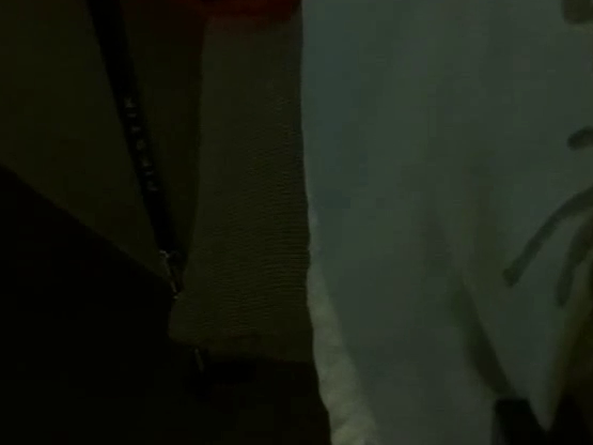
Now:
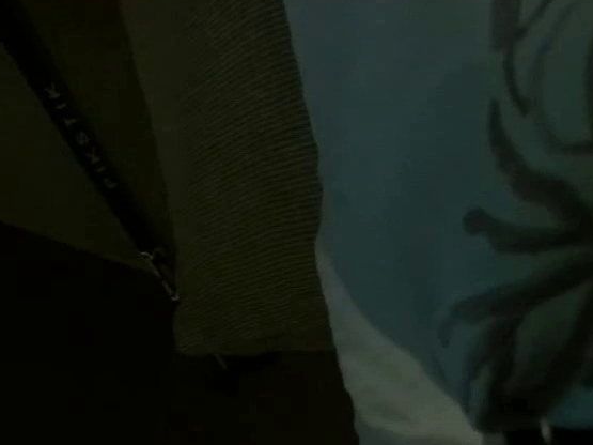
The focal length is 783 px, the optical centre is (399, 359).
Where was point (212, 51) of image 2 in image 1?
[264, 96]
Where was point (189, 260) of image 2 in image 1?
[200, 258]
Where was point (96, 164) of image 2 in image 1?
[145, 168]
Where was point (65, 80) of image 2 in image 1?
[141, 95]
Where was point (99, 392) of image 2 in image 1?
[88, 365]
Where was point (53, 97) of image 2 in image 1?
[127, 106]
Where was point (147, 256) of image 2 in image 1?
[165, 256]
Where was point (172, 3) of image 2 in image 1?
[244, 55]
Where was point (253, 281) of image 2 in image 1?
[247, 283]
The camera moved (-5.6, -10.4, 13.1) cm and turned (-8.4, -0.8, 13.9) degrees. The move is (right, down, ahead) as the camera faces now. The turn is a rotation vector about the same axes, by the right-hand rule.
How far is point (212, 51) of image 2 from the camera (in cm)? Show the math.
Same point in image 1: (264, 96)
Lens distortion: small
Corrected for the turn = (264, 96) rotated by (8.4, 0.8, -13.9) degrees = (191, 5)
Shift in y = 5 - 51 = -46 px
Pixels from centre = 5 - 359 = -354 px
Depth = (focal length * move down - pixels from centre * move ahead) / shift = (783 * (-10.4) - (-354) * 13.1) / (-46) = (-8143.2 - (-4637.4)) / (-46) = -3505.8 / (-46) = 76.2 cm
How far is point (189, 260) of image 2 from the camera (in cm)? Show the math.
Same point in image 1: (200, 258)
Lens distortion: small
Corrected for the turn = (200, 258) rotated by (8.4, 0.8, -13.9) degrees = (174, 191)
Shift in y = 191 - 260 = -69 px
Pixels from centre = 191 - 359 = -168 px
Depth = (focal length * move down - pixels from centre * move ahead) / shift = (783 * (-10.4) - (-168) * 13.1) / (-69) = (-8143.2 - (-2200.8)) / (-69) = -5942.4 / (-69) = 86.1 cm
